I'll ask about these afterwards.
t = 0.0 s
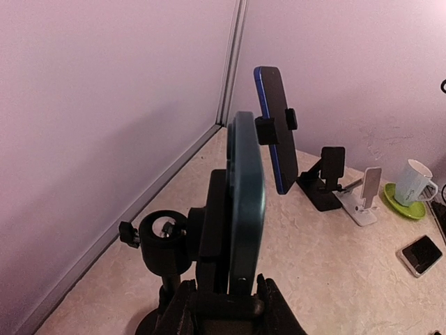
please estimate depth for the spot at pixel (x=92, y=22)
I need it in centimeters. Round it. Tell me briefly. The camera is 22 cm from the spot at pixel (x=92, y=22).
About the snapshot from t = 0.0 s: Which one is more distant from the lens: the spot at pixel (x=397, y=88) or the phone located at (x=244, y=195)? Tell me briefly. Looks like the spot at pixel (x=397, y=88).
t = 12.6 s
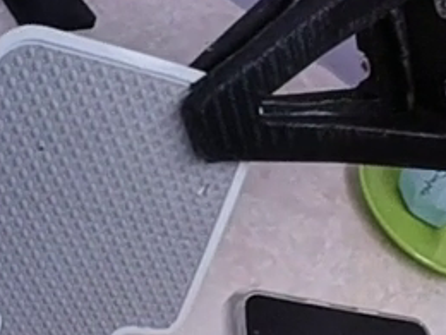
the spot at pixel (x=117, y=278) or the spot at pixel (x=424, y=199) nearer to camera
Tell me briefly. The spot at pixel (x=117, y=278), I think.
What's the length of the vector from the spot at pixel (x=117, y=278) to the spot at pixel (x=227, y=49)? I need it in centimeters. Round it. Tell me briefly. Estimated: 6 cm.
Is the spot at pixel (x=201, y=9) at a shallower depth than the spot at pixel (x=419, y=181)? no
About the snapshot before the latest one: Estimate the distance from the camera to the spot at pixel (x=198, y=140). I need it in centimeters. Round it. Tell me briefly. Maybe 67 cm.
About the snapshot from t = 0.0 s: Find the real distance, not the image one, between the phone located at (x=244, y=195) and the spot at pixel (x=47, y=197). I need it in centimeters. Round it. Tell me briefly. Close to 27 cm.
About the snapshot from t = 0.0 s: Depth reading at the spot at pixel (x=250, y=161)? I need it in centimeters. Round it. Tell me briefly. Looks like 7 cm.
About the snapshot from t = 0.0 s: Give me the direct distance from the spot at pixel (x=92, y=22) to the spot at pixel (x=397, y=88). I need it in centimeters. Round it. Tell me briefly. Straight line: 76 cm.
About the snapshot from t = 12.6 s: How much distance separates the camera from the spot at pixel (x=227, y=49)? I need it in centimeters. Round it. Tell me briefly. I'd estimate 13 cm.
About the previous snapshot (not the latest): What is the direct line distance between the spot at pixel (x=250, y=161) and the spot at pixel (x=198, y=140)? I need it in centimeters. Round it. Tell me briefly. Best guess: 61 cm.
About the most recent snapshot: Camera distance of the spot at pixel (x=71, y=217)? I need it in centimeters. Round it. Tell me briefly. The depth is 13 cm.
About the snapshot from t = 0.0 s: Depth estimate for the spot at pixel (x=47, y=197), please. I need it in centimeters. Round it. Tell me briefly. Around 24 cm.
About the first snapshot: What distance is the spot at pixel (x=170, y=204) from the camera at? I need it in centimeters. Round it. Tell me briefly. The camera is 44 cm from the spot at pixel (x=170, y=204).
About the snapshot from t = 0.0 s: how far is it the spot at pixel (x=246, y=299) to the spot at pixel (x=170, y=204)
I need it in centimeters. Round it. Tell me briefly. About 39 cm apart.
